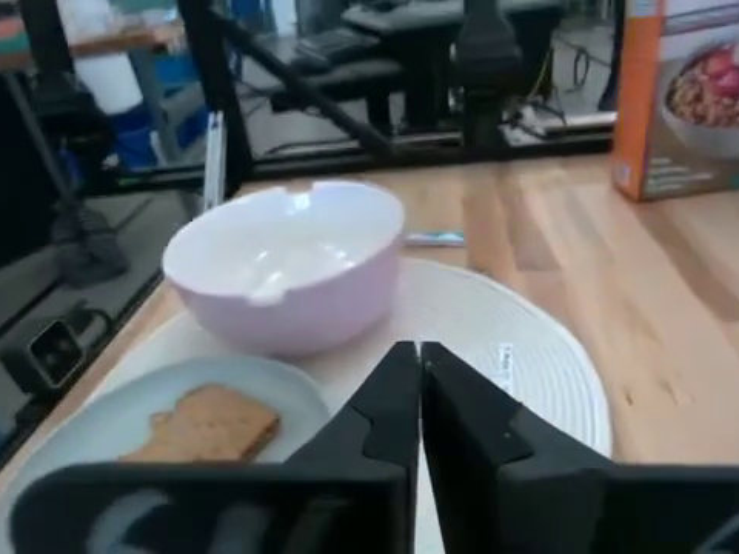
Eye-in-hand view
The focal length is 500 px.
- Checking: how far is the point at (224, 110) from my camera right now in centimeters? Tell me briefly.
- Estimated at 73.0cm.
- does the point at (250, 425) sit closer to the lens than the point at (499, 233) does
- yes
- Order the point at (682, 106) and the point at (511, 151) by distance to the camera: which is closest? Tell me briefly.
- The point at (682, 106), I think.
